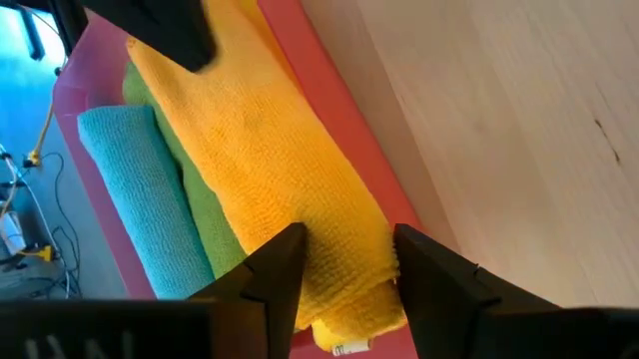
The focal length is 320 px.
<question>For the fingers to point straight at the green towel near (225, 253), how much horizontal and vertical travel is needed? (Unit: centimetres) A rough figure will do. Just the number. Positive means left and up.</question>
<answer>6, -4</answer>
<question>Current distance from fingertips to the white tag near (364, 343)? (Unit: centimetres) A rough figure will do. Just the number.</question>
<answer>3</answer>
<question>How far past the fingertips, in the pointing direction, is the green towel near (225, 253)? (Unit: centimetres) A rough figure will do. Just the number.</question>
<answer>6</answer>
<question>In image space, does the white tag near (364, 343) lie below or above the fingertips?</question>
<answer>below</answer>
